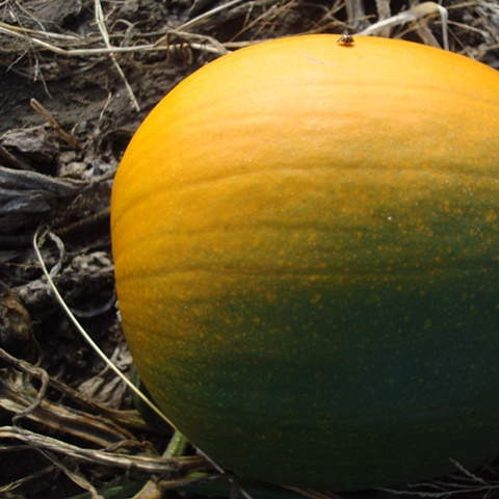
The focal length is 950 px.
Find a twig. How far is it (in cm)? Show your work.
Pixel: (88, 337)
Endpoints: (32, 239), (174, 428)
Span in pixels = √((174 − 32)² + (428 − 239)²) = 236 px
Physical span ≈ 12.2 cm
Depth = focal length × physical span / span in pixels = 950 × 12.2 / 236 = 49.1 cm
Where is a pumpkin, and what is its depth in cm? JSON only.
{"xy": [357, 260], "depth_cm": 38.4}
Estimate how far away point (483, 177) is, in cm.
39.4
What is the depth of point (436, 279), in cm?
38.7
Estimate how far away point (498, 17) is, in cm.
61.5
